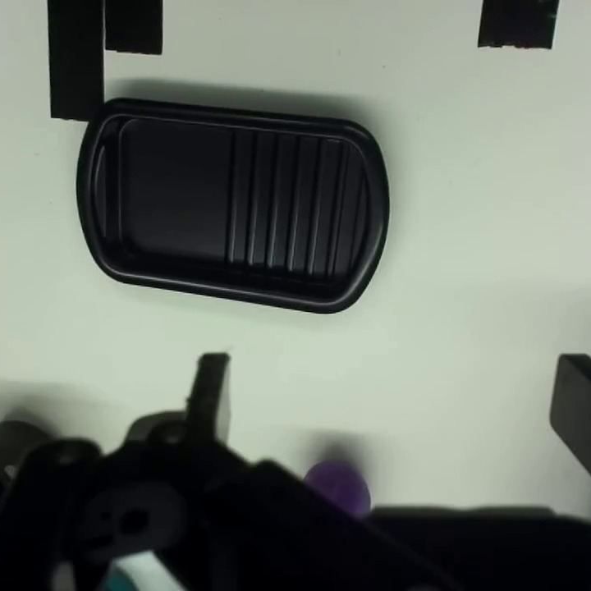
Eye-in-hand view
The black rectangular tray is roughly 6.0 in across.
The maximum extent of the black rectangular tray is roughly 10.2 in.
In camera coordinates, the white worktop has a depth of 19.8 in.
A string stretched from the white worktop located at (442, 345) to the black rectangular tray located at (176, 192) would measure 10.1 in.
